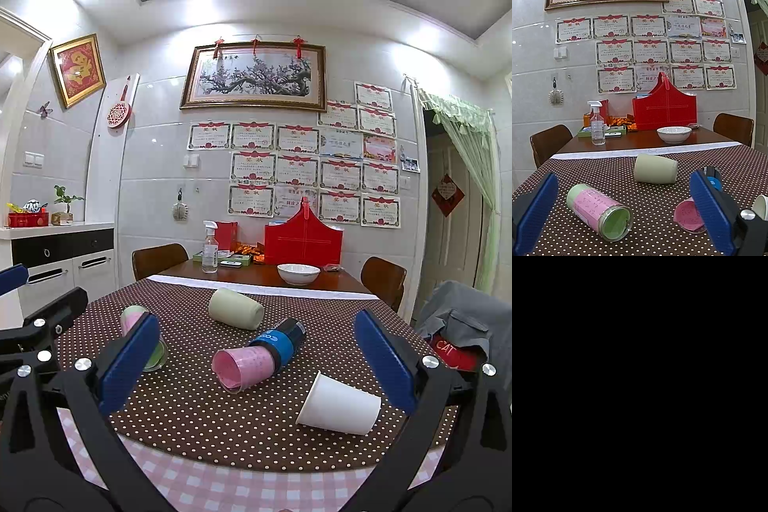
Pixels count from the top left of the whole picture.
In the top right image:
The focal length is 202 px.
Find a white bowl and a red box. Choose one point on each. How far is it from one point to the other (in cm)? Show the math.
White bowl: at (674, 135), depth ~ 88.9 cm
Red box: at (666, 105), depth ~ 127.1 cm
Offset across the image ~ 16.6 cm
Depth offset = 127.1 - 88.9 = 38.2 cm
Distance = sqrt(offset across the image**2 + depth offset**2) = sqrt(16.6**2 + 38.2**2) = 41.7 cm
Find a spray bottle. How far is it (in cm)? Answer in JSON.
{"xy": [597, 125], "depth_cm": 99.7}
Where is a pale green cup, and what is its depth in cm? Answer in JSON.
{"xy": [654, 168], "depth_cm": 49.8}
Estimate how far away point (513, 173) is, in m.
1.522
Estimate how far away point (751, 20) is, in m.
2.039
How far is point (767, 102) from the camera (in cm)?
206.6
